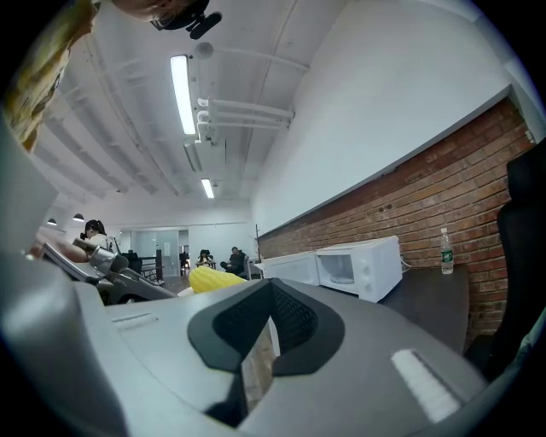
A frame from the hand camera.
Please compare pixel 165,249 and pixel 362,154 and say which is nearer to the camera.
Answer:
Pixel 362,154.
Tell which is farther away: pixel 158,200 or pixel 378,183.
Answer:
Pixel 158,200.
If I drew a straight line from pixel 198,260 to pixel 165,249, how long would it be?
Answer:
Around 6 ft.
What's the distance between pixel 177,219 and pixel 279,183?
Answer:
Around 14 ft.
